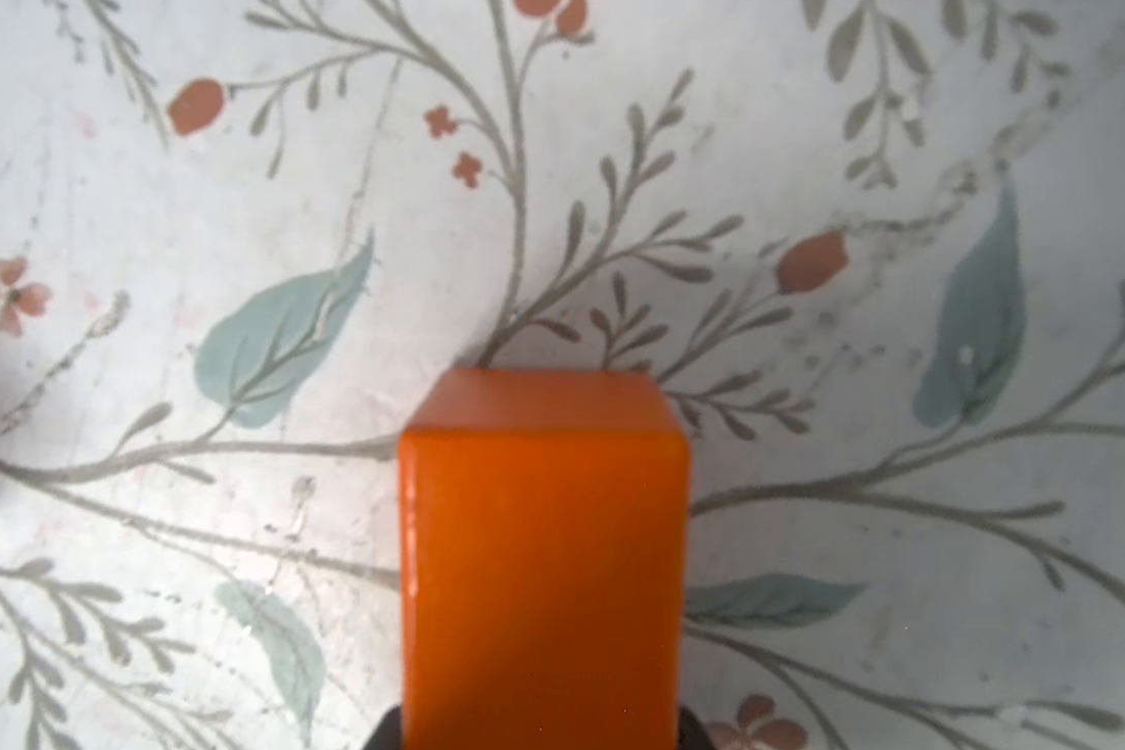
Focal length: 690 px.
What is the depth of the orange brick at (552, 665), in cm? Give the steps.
Physical size ~ 2.9 cm
Opposite edges: (403, 661), (679, 670)
Size in the image = sqrt((679 - 403)**2 + (670 - 661)**2) = 276 px
Distance from the camera = focal length * physical size / size in the image = 690 * 2.9 / 276 = 7.2 cm
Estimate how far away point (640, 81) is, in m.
0.090
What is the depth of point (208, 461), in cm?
10.2
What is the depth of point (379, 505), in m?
0.102
